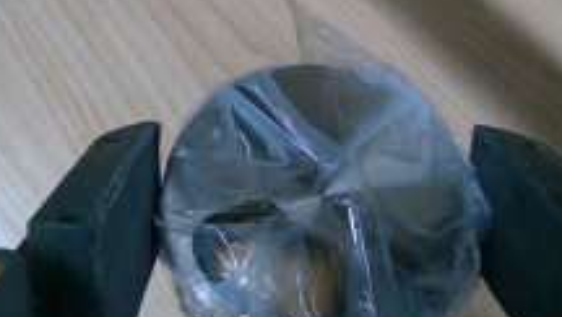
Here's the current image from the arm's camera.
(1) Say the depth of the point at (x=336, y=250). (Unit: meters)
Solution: That's 0.077 m.
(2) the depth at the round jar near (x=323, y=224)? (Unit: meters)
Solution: Approximately 0.077 m.
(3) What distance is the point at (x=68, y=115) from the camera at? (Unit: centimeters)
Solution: The camera is 21.4 cm from the point at (x=68, y=115).
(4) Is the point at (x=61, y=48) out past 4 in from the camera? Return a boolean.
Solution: True
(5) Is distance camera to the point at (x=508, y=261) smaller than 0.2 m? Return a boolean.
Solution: True
